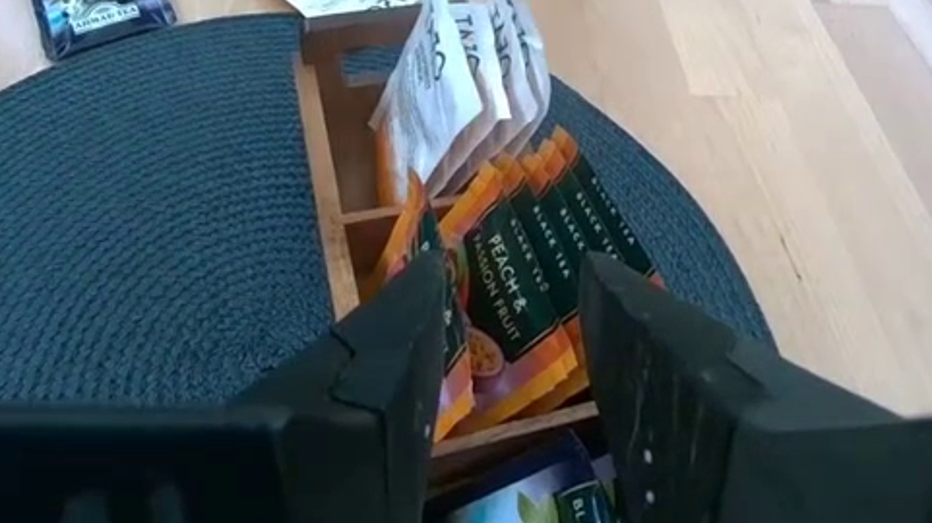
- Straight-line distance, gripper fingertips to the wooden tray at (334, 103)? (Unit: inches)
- Approx. 6.5 inches
